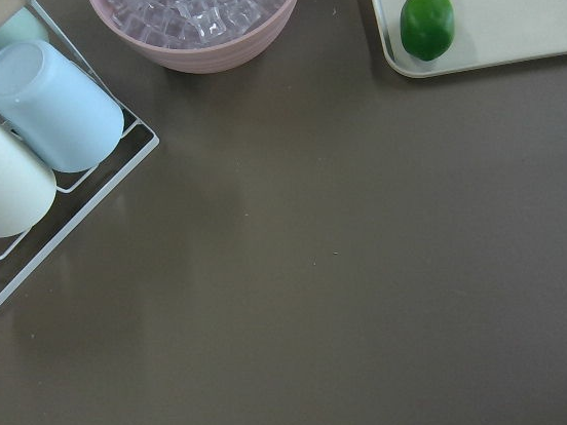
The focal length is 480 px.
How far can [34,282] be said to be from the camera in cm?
44.4

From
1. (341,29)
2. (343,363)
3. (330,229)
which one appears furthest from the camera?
(341,29)

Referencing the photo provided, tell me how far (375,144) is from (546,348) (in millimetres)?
234

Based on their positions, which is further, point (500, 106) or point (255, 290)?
point (500, 106)

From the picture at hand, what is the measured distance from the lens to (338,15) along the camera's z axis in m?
0.50

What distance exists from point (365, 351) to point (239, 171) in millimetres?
202

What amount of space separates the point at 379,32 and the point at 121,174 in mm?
298

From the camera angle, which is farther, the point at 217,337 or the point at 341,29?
the point at 341,29

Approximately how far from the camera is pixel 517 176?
0.46 metres

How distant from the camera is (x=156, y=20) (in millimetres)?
430

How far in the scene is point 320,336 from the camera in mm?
425

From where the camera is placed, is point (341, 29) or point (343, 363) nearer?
point (343, 363)

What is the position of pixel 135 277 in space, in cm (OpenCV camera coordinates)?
(-13.9, 6.1, 44.2)

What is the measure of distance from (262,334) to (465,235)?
0.675 feet

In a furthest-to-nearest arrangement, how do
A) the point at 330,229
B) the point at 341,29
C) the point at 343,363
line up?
the point at 341,29, the point at 330,229, the point at 343,363

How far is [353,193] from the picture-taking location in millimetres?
456

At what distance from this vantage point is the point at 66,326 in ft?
1.42

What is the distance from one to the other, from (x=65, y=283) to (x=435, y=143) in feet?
1.23

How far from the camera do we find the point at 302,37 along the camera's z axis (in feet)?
1.63

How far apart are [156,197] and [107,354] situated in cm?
15.1

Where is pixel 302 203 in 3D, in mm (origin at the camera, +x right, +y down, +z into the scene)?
(18, -8, 454)

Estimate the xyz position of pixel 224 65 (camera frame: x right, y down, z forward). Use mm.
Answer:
(-53, -133, 428)

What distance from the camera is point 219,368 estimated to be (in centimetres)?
42.1
